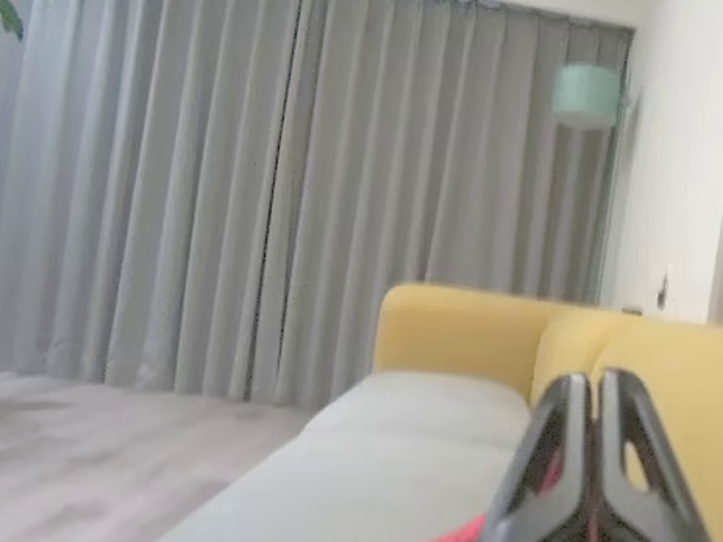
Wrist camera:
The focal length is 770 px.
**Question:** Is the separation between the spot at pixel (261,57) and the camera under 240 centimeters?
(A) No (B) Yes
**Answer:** (A)

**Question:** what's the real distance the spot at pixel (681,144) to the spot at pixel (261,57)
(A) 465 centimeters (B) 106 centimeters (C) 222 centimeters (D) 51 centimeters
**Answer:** (C)

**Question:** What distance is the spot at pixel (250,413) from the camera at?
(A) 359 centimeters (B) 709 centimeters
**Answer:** (A)

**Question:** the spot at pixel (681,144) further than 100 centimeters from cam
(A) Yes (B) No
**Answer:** (A)

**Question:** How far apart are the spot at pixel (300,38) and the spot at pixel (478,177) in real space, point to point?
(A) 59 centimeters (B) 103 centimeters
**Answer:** (B)

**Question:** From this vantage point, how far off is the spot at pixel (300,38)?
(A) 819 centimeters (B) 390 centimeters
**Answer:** (B)

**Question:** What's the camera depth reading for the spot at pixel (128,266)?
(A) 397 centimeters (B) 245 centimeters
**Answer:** (A)

